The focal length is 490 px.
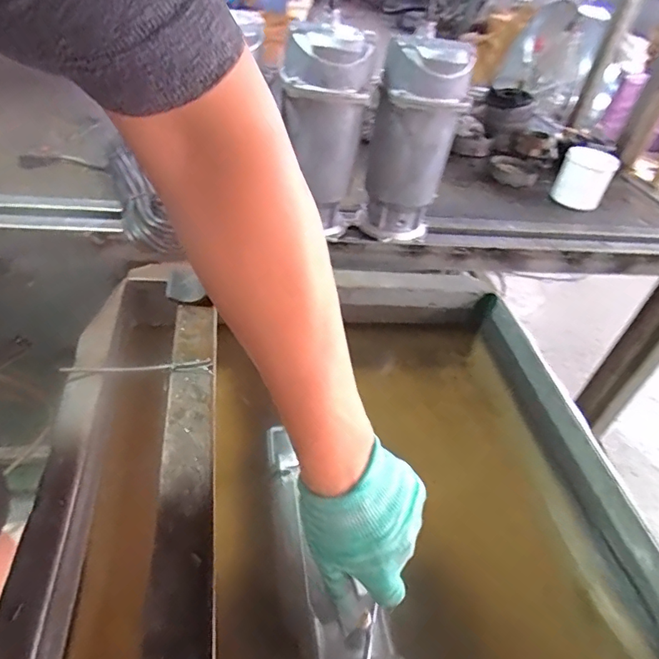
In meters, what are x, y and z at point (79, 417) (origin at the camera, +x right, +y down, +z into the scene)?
(-0.251, 0.088, 0.498)

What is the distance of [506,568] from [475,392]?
0.238m

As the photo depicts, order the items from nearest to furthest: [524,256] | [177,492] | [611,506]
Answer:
[177,492], [611,506], [524,256]

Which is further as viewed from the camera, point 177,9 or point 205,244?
point 205,244

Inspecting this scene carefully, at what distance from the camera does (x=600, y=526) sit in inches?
21.99

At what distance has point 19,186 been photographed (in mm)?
878

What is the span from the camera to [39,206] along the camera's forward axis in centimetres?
78.7

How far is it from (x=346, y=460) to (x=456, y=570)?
17.04 inches

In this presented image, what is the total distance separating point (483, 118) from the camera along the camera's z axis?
135.3 centimetres

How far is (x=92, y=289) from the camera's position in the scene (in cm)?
200.6

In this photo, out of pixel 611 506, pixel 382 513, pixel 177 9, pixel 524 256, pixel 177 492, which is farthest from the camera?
pixel 524 256

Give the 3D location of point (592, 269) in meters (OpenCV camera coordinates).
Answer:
(0.508, -0.117, 0.955)

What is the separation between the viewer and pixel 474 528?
2.259 feet

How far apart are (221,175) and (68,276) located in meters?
1.964

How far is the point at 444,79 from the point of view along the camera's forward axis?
692 mm

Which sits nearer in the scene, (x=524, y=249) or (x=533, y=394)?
(x=533, y=394)

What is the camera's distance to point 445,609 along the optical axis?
65.7cm

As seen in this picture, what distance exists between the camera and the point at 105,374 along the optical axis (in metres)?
0.531

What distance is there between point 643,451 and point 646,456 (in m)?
0.020

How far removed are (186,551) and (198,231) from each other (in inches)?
10.70

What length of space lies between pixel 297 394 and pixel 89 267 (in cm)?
195.2

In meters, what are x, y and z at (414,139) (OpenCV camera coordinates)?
(0.126, -0.280, 0.729)

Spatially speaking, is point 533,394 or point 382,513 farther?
point 533,394
